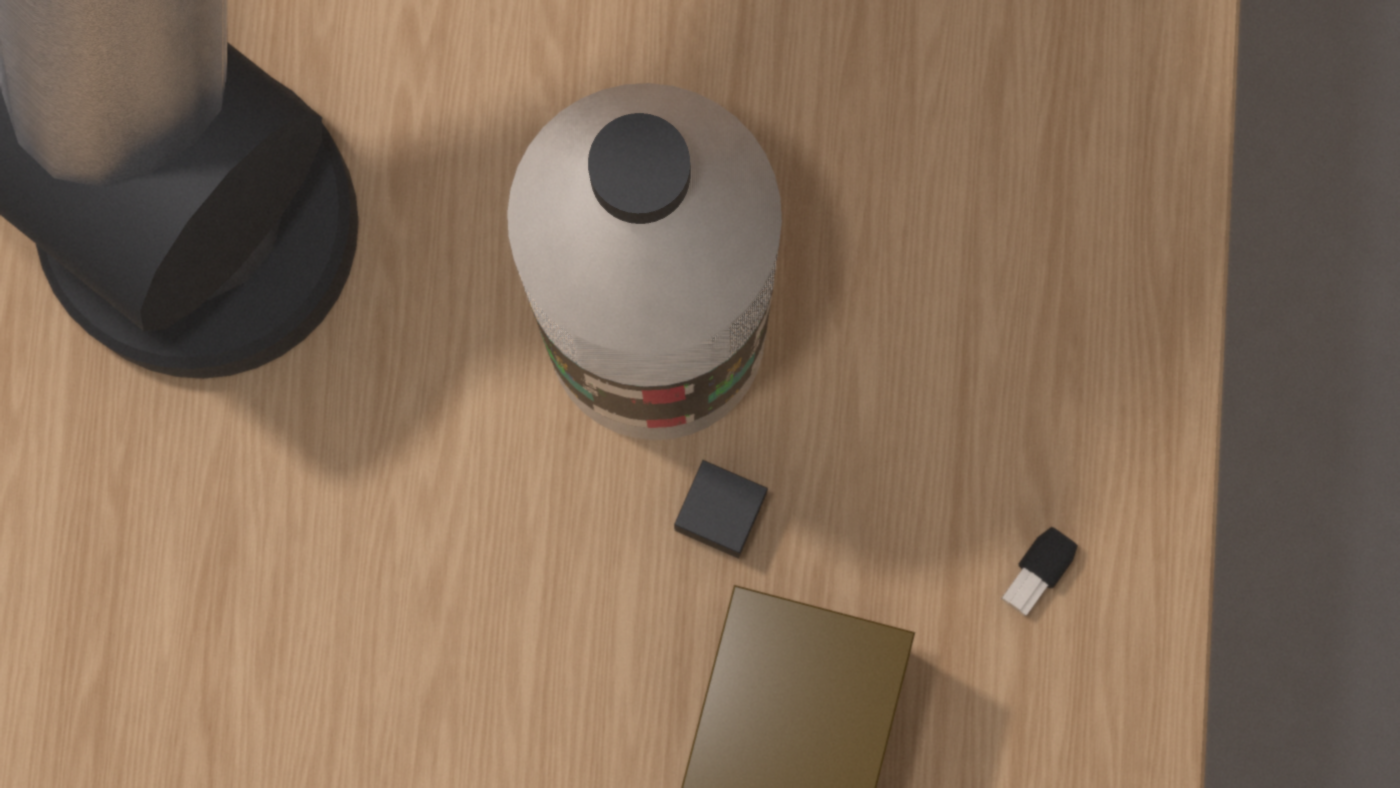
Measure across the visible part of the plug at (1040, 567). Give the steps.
Physical size ~ 3.5 cm
Edges: (1013, 607), (1064, 535)
Size in the image = sqrt((1064 - 1013)**2 + (607 - 535)**2) = 88 px
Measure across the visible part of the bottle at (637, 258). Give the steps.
Physical size ~ 8.4 cm
Edges: (510, 242), (773, 277)
Size in the image = sqrt((773 - 510)**2 + (277 - 242)**2) = 265 px
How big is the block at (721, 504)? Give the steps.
Physical size ~ 2.9 cm
Edges: (705, 543), (735, 474)
Size in the image = sqrt((735 - 705)**2 + (543 - 474)**2) = 75 px
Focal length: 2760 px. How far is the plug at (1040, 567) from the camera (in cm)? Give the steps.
Distance = focal length * physical size / size in the image = 2760 * 3.5 / 88 = 109.8 cm
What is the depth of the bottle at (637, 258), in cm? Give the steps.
Distance = focal length * physical size / size in the image = 2760 * 8.4 / 265 = 87.5 cm
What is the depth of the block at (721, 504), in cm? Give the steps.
Distance = focal length * physical size / size in the image = 2760 * 2.9 / 75 = 106.7 cm
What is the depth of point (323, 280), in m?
1.08
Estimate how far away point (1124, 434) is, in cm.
110.9
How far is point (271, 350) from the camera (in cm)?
109.0
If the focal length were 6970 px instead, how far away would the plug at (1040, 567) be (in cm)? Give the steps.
Distance = focal length * physical size / size in the image = 6970 * 3.5 / 88 = 277.2 cm
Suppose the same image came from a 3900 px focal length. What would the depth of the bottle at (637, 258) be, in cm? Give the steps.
Distance = focal length * physical size / size in the image = 3900 * 8.4 / 265 = 123.6 cm
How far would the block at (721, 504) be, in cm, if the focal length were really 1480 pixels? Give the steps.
Distance = focal length * physical size / size in the image = 1480 * 2.9 / 75 = 57.2 cm
